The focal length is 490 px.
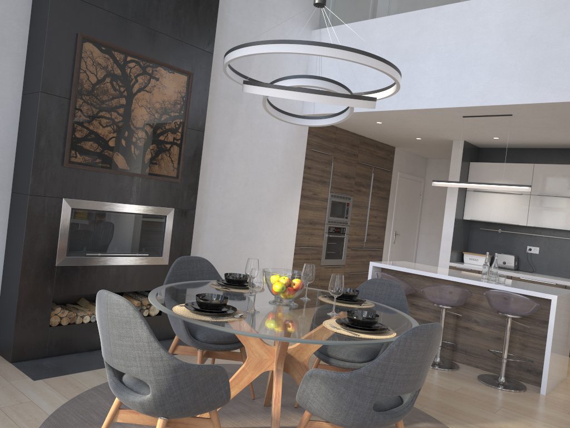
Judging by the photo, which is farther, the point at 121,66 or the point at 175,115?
the point at 175,115

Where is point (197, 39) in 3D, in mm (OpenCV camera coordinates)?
(-788, -1574, 4467)

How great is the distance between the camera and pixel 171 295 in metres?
2.71

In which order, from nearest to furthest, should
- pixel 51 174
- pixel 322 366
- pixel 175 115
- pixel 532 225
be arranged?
pixel 322 366, pixel 51 174, pixel 175 115, pixel 532 225

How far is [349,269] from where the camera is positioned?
7287 millimetres

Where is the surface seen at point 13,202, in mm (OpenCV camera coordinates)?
(-2017, -85, 3669)

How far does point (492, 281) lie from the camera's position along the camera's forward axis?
15.5 ft

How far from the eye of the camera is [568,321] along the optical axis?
4589mm

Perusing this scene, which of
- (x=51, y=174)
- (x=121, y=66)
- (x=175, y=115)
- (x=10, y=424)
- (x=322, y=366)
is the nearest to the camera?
(x=10, y=424)

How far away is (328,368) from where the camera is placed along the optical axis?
130 inches

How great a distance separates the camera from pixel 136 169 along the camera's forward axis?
13.5 ft

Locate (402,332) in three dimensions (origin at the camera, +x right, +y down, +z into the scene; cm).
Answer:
(58, 59, 245)

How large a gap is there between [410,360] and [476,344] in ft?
9.98

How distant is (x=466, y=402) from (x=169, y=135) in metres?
3.25

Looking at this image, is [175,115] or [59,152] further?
[175,115]

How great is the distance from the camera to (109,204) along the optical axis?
3.97 m

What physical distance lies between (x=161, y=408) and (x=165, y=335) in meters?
2.57

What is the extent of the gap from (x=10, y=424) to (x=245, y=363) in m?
1.29

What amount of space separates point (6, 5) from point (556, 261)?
21.4ft

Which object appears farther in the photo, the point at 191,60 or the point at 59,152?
the point at 191,60

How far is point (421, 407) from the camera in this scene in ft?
11.7

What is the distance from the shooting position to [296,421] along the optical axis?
121 inches

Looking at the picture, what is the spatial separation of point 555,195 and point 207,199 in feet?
13.9
